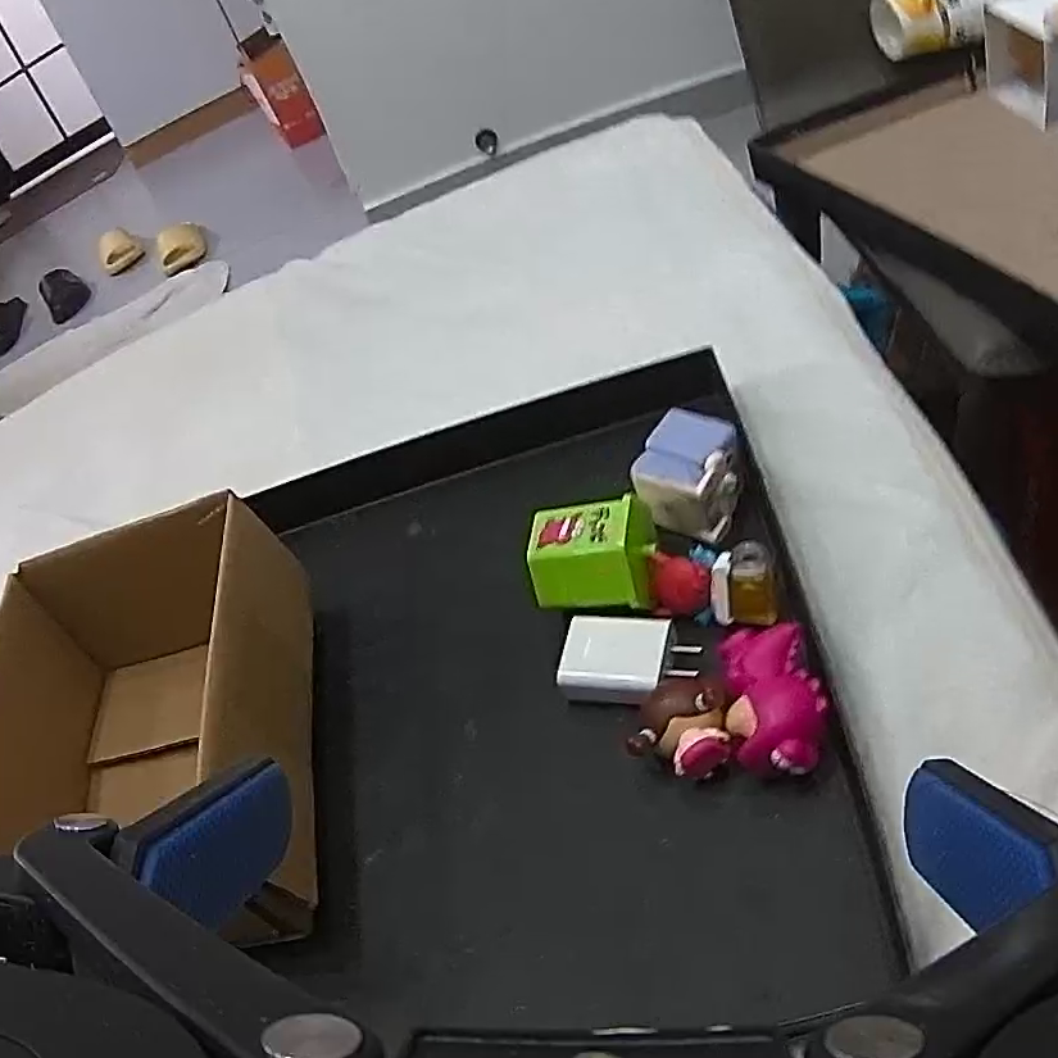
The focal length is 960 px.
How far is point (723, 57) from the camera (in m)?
1.58
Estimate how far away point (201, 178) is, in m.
2.18
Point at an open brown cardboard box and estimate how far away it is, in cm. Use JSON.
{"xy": [146, 652], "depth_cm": 48.4}
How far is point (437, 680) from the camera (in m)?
0.44
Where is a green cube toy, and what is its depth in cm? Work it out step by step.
Pixel: (589, 552)
Edges: (526, 552), (654, 552)
Span in pixels = 654 − 526 = 128 px
True span ≈ 5.6 cm
Distance = focal length × true span ÷ span in pixels = 960 × 5.6 ÷ 128 = 42.0 cm
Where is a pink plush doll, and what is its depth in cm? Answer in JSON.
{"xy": [749, 722], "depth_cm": 35.4}
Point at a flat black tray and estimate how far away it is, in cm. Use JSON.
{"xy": [544, 844], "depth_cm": 37.4}
